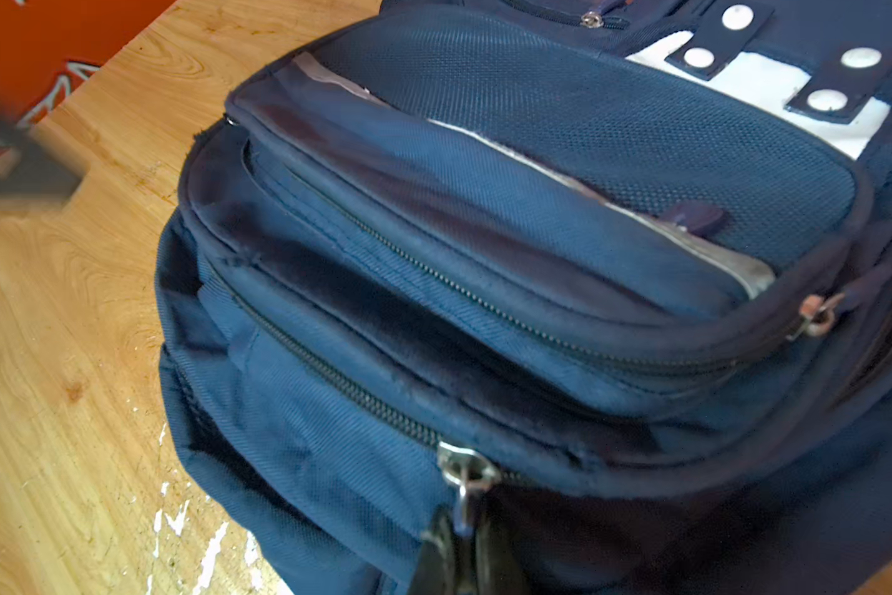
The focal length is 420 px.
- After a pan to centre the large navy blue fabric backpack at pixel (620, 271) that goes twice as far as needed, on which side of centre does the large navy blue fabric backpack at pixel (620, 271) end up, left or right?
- left
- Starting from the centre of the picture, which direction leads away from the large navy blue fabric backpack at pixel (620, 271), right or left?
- left
